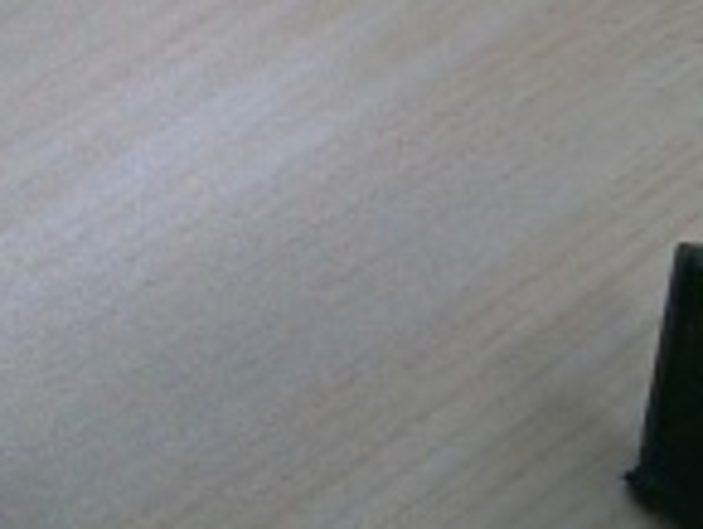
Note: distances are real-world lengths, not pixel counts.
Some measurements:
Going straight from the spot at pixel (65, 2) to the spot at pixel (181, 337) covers 4.7 cm.
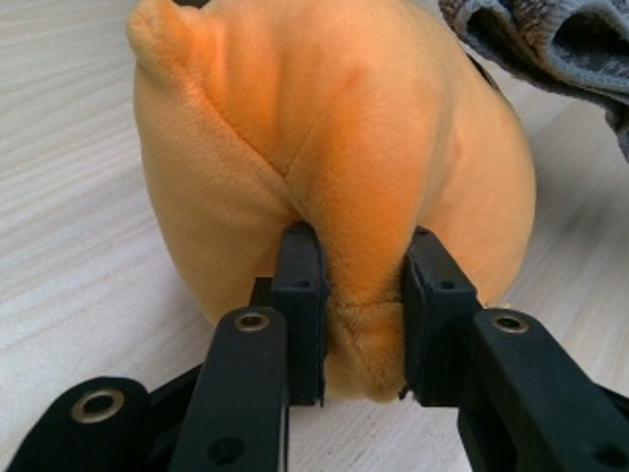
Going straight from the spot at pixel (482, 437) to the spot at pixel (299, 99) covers 6.9 cm.
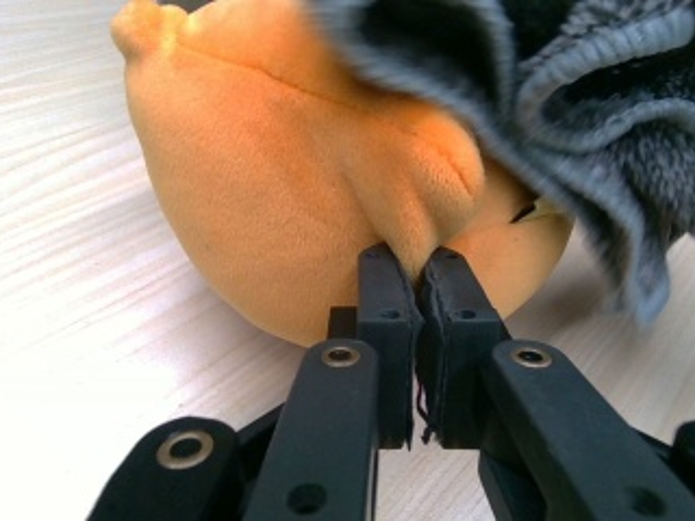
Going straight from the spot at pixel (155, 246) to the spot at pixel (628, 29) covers 17.4 cm.
